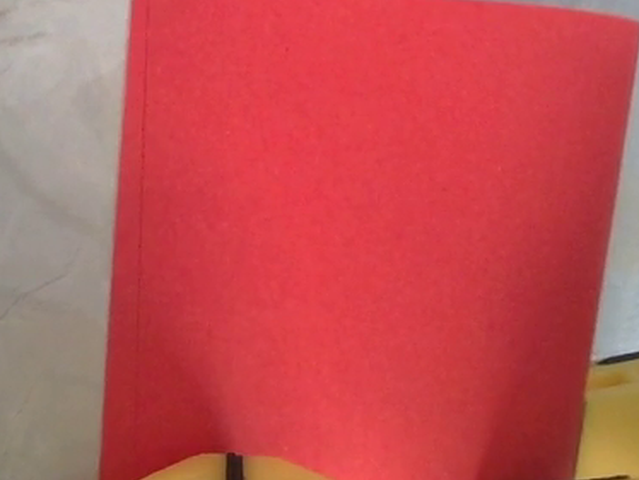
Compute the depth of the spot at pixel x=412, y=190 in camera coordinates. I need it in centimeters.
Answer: Roughly 10.8cm.
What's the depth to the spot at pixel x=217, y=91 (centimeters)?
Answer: The camera is 8.4cm from the spot at pixel x=217, y=91.
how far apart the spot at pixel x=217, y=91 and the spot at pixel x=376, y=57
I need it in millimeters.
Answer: It comes to 28mm.
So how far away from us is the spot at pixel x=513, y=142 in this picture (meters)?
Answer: 0.120m from the camera.
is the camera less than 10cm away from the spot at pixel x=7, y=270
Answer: Yes
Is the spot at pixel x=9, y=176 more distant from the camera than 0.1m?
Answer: No
